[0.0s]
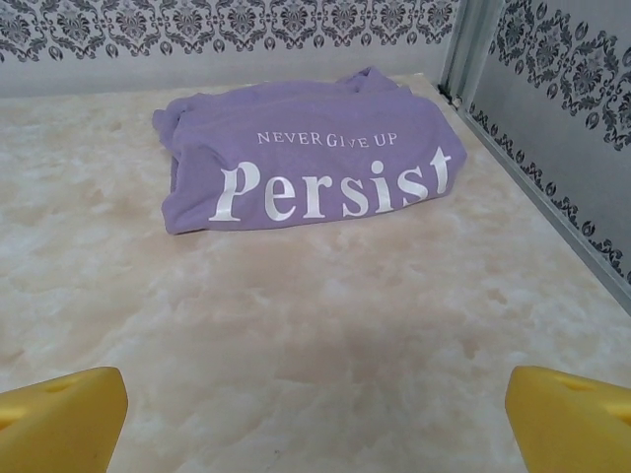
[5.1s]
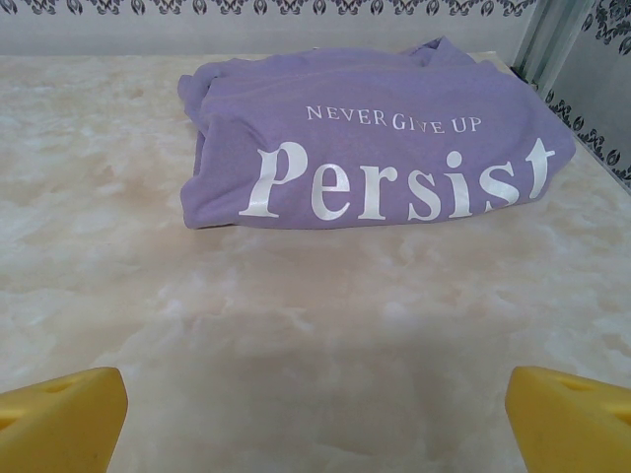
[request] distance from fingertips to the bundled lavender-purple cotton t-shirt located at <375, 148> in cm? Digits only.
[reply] 17.0
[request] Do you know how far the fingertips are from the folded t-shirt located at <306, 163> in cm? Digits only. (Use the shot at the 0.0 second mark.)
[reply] 22.4
